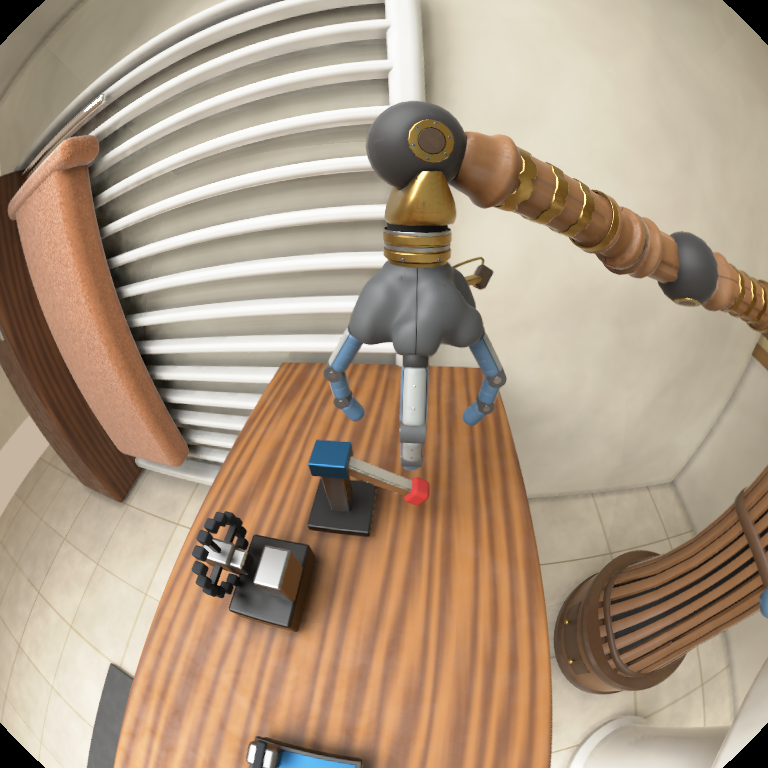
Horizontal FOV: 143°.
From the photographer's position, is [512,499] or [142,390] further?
[142,390]

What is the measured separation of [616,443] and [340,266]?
1375 mm

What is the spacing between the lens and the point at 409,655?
0.32 metres

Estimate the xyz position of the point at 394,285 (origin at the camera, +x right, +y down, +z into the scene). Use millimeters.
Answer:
(9, -81, 246)

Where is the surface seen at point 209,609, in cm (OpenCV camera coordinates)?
(-28.5, 36.8, 35.2)

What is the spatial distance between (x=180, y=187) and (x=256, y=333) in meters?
0.57

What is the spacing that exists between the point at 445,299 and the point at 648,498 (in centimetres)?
197.0

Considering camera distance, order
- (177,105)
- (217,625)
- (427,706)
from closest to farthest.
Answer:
1. (427,706)
2. (217,625)
3. (177,105)

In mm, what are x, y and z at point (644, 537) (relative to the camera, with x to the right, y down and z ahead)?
(1386, 817, 1079)

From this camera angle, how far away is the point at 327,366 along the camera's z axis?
33.1 cm

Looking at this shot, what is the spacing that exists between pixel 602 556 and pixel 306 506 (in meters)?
1.45

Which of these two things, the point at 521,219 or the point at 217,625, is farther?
the point at 521,219

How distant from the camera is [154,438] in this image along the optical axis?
1.04 meters

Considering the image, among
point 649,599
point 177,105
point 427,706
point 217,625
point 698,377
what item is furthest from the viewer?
point 698,377

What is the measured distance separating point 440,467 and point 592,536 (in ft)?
4.08

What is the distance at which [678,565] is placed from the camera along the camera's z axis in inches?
21.12

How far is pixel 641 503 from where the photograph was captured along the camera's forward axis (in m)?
1.25

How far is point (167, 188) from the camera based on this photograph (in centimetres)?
66.9

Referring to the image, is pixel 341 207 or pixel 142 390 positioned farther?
pixel 142 390

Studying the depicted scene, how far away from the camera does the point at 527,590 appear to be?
14.84 inches

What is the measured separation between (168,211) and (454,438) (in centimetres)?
109.1

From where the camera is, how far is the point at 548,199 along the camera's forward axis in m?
0.21

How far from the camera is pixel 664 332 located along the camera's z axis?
0.78 meters
